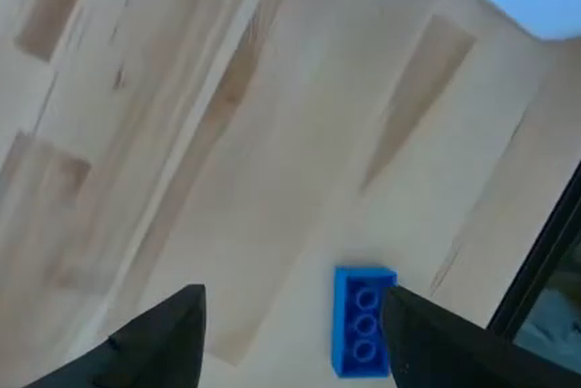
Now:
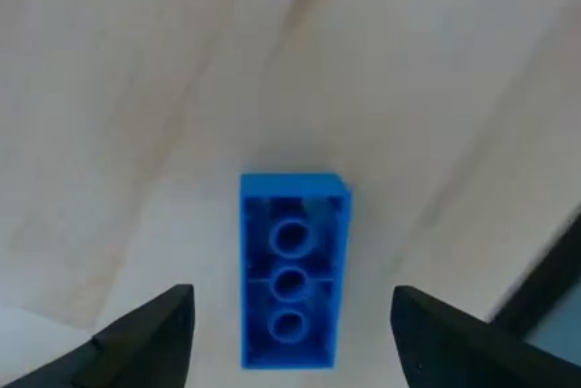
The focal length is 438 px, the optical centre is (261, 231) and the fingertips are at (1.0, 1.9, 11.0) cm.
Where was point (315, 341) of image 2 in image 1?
[381, 360]
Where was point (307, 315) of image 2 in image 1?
[374, 343]
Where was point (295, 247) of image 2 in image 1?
[368, 304]
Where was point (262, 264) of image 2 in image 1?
[350, 316]
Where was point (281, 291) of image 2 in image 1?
[361, 329]
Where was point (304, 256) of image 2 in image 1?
[373, 308]
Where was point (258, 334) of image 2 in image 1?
[348, 358]
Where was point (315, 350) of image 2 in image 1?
[378, 366]
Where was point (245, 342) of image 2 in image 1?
[340, 364]
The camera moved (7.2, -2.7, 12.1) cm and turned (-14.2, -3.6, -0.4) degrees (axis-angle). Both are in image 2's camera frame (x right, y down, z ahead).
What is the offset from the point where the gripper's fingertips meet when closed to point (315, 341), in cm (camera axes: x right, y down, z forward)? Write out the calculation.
Same point in image 1: (381, 360)
Lens distortion: small
Corrected for the turn = (381, 360) rotated by (14.2, 3.6, 0.4) degrees = (405, 250)
Parallax in y = 250 - 341 = -91 px
Pixels from centre = 250 - 231 = 19 px
Depth = (focal length × move down - pixels from centre × move ahead) / parallax = (438 × (-2.7) - 19 × 12.1) / (-91) = (-1182.6 - 229.9) / (-91) = -1412.5 / (-91) = 15.5 cm
Right of the camera = (x - centre x) × depth / focal length = (315 - 261) × 15.5 / 438 = 1.9 cm
Down from the camera = (y - centre y) × depth / focal length = (341 - 231) × 15.5 / 438 = 3.9 cm
Offset = (right, down, depth) - fingertips = (1.9, 3.9, 15.5) - (1.0, 1.9, 11.0) = (0.9, 2.0, 4.5) cm
If I closed now, would that point be between the fingertips? no
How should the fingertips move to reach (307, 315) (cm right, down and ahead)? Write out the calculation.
Same point in image 1: (374, 343)
Lens distortion: small
Corrected for the turn = (374, 343) rotated by (14.2, 3.6, 0.4) degrees = (399, 234)
Parallax in x = 399 - 307 = 92 px
Pixels from centre = 399 - 261 = 138 px
Depth = (focal length × move right - pixels from centre × move ahead) / parallax = (438 × 7.2 - 138 × 12.1) / 92 = (3153.6 - 1669.8) / 92 = 1483.8 / 92 = 16.1 cm
Right of the camera = (x - centre x) × depth / focal length = (307 - 261) × 16.1 / 438 = 1.7 cm
Down from the camera = (y - centre y) × depth / focal length = (315 - 231) × 16.1 / 438 = 3.1 cm
Offset = (right, down, depth) - fingertips = (1.7, 3.1, 16.1) - (1.0, 1.9, 11.0) = (0.7, 1.2, 5.1) cm
If I closed now, would that point be between the fingertips? no
